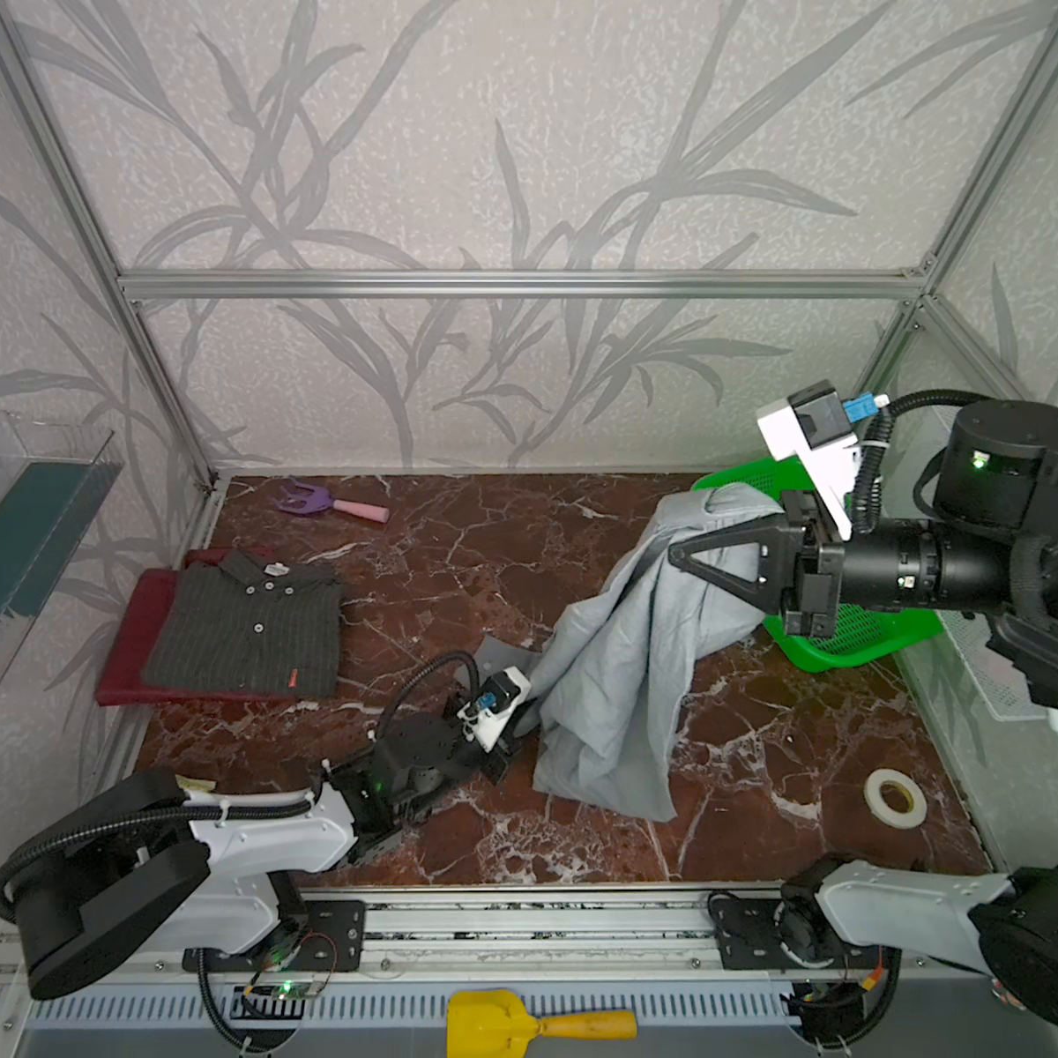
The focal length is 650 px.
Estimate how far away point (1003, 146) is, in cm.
81.9
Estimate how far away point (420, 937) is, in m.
0.770
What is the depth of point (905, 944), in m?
0.563
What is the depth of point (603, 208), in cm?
91.5
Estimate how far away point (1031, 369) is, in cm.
82.6
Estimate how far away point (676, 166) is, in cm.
87.0
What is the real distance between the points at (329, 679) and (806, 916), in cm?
63.9
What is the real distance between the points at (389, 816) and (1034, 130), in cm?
110.3
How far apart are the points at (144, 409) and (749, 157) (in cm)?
99.7
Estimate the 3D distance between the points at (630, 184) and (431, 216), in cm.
27.8
